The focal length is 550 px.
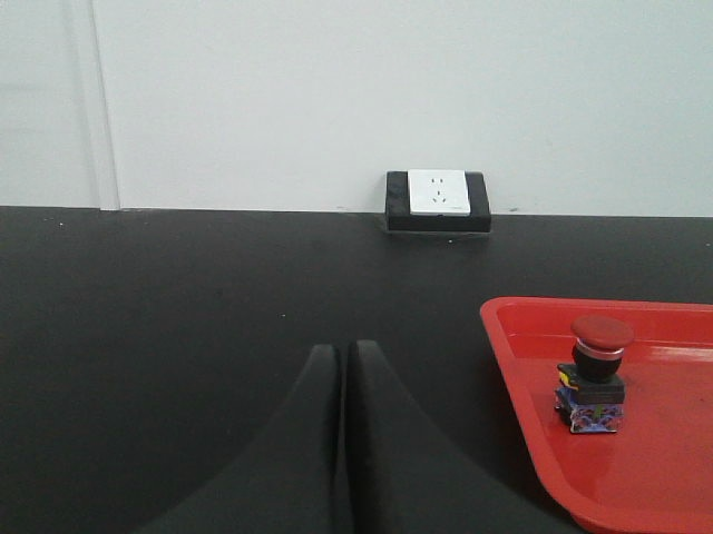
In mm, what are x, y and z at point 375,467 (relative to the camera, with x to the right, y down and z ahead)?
(4, 31, 76)

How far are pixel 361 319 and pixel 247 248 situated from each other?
0.242m

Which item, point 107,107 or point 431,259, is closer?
point 431,259

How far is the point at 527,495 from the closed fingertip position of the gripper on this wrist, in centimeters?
27.0

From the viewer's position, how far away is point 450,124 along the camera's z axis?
2.739 feet

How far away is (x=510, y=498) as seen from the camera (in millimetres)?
67

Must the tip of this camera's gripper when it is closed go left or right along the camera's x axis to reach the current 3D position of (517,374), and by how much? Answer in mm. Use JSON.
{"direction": "right", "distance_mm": 121}

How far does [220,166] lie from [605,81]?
58.6 centimetres

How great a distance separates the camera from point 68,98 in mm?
830

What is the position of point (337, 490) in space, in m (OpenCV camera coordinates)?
(-0.006, 0.150, 0.338)

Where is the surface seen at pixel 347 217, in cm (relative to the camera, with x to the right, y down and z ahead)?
(0.0, -4.0, 85.6)

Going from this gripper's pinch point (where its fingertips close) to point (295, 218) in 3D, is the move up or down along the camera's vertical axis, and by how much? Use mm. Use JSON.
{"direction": "up", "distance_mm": 68}

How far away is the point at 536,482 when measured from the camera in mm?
345

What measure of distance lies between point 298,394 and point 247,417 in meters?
0.333

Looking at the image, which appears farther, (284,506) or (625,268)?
(625,268)

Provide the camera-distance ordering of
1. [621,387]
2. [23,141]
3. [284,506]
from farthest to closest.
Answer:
1. [23,141]
2. [621,387]
3. [284,506]

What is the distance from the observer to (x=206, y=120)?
84.0cm

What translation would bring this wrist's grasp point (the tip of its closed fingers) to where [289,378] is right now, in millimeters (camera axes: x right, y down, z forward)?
(-47, 80, 329)

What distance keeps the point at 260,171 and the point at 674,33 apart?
24.73 inches

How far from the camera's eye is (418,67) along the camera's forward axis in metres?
0.806

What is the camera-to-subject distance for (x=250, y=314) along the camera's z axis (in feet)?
1.820

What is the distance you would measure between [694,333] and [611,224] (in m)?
0.365

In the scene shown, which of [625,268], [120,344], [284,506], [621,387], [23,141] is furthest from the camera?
[23,141]

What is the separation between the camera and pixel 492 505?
0.210 ft

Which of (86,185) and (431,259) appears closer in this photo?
(431,259)

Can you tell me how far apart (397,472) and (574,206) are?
0.882 m

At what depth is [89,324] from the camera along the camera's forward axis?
534 millimetres
